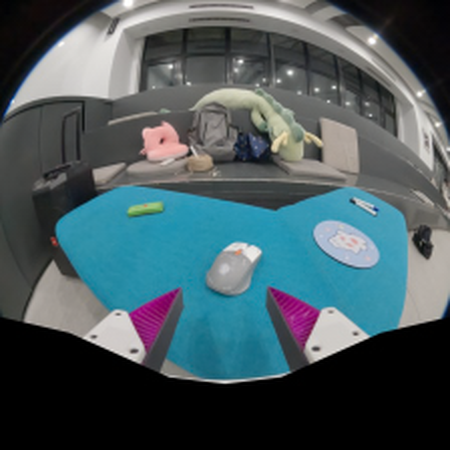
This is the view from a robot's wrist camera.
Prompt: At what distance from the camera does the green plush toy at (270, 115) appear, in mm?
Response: ~1028 mm.

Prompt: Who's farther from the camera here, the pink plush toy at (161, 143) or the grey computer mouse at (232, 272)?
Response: The pink plush toy.

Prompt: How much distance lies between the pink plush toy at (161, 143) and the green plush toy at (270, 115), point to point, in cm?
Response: ~79.9 cm.

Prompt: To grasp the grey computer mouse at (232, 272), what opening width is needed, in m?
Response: ~0.062 m.

